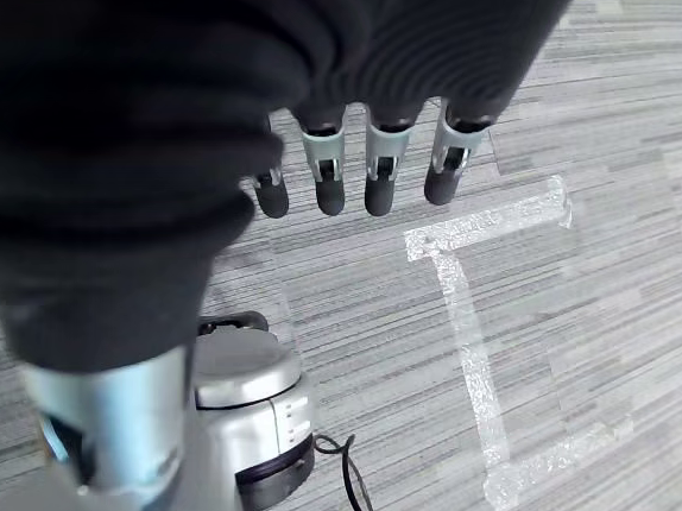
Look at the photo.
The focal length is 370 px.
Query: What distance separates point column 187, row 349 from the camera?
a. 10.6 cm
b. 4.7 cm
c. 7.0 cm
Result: a.
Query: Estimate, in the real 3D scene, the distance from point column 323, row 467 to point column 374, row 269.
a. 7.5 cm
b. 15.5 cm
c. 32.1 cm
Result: c.
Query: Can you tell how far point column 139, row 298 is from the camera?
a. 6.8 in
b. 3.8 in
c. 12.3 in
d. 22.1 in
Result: b.
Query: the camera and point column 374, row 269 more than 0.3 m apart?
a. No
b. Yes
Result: b.
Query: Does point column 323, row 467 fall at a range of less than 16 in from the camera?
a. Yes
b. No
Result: b.
